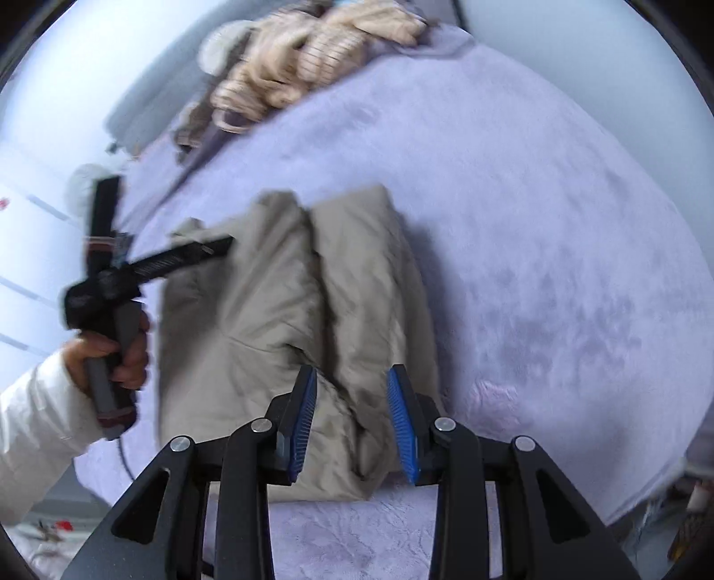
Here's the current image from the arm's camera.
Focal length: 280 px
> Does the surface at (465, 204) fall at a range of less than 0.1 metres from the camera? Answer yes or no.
No.
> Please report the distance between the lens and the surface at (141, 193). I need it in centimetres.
The estimated depth of the surface at (141, 193) from the camera is 92.9 centimetres.
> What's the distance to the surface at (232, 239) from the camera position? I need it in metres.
The surface at (232, 239) appears at a camera distance of 0.208 metres.
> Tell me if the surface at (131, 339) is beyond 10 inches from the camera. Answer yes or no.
No.
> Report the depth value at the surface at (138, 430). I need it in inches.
From the lens, the surface at (138, 430) is about 15.1 inches away.
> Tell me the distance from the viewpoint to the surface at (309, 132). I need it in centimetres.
The camera is separated from the surface at (309, 132) by 41.9 centimetres.
